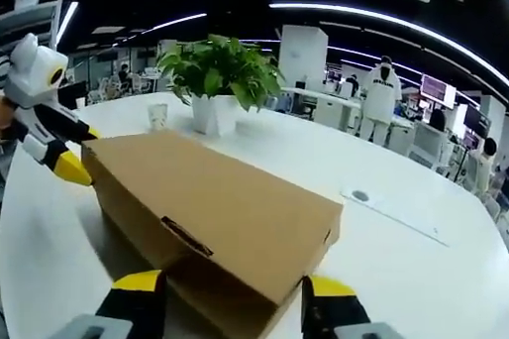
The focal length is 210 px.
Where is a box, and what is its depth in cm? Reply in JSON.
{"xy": [235, 233], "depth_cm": 11.3}
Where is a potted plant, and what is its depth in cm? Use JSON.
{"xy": [217, 71], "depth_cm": 47.1}
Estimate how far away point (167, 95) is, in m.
1.426
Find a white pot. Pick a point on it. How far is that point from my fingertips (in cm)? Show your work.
Where the fingertips would meet: pixel (249, 262), depth ≈ 12.8 cm
White pot: pixel (215, 113), depth ≈ 59.0 cm
Ahead = object depth − fingertip depth = 59.0 − 12.8 = 46.2 cm
Right of the fingertips ≈ -5.9 cm
Down from the fingertips ≈ -24.2 cm
Total distance = √(ahead² + right² + down²) = √(46.2² + (-5.9)² + (-24.2)²) = 52.5 cm
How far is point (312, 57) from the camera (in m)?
4.488
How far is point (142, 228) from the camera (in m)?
0.130
